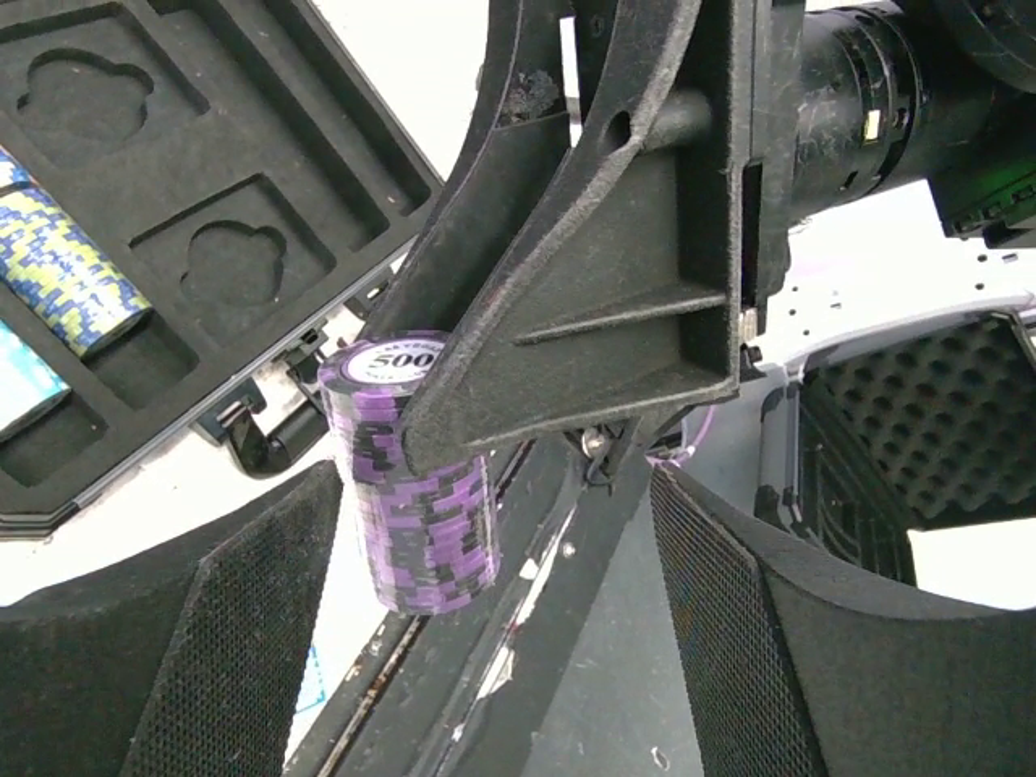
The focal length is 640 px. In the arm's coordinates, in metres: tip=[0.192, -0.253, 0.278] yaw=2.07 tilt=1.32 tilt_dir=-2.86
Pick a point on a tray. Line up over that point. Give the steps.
Tray: at (214, 138)
Spot straight below the gripper: (473, 483)
Error right in the picture ≈ -0.045 m
Error up in the picture ≈ 0.223 m
Picture right, in the arm's axes = (cos(yaw), sin(yaw)) = (cos(2.07), sin(2.07)) = (-0.479, 0.878)
Picture up, in the arm's axes = (-sin(yaw), cos(yaw)) = (-0.878, -0.479)
Move = error right · picture right + error up · picture up = -0.045 · (-0.479, 0.878) + 0.223 · (-0.878, -0.479) = (-0.174, -0.146) m
New position = tip + move = (0.192, -0.253) + (-0.174, -0.146) = (0.018, -0.399) m
Distance to move = √((-0.174)² + (-0.146)²) = 0.227 m
Already lined up (within 0.02 m)? 0.227 ≥ 0.02, so no
